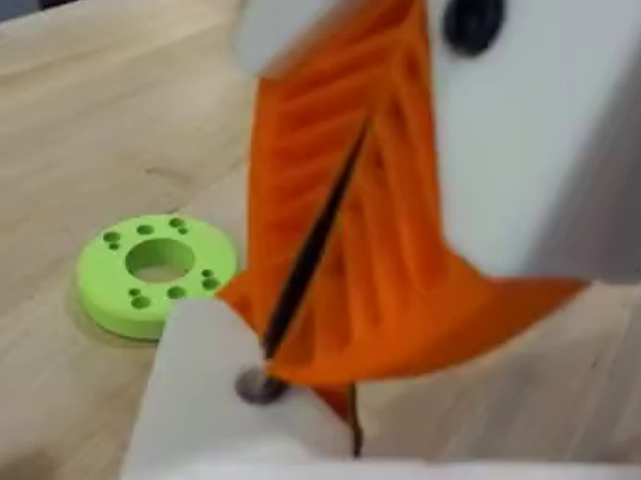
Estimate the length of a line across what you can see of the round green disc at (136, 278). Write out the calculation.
Real size ≈ 8.9 cm
Edges: (91, 315), (207, 223)
Size in the image = √((207 − 91)² + (315 − 223)²) = 148 px
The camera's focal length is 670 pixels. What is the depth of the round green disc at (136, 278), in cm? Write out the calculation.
Distance from the camera = focal length × real size / size in the image = 670 × 8.9 / 148 = 40.3 cm
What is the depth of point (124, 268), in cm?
37.4
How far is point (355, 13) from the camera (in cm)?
13.6
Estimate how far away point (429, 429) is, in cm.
34.1
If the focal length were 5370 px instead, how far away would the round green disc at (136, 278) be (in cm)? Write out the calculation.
Distance from the camera = focal length × real size / size in the image = 5370 × 8.9 / 148 = 322.9 cm
